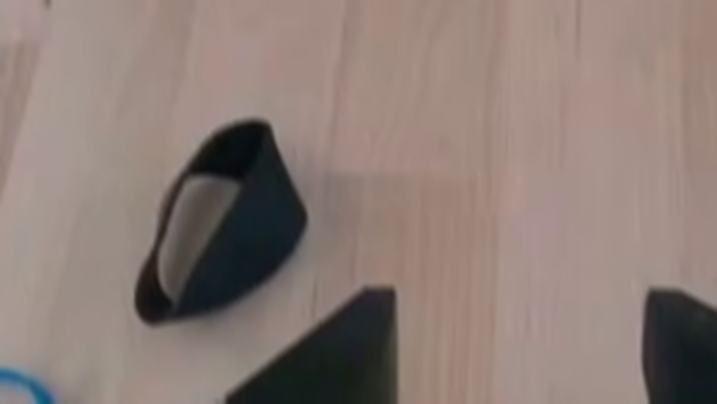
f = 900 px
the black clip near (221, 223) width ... 5.1 cm
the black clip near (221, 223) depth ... 21.8 cm
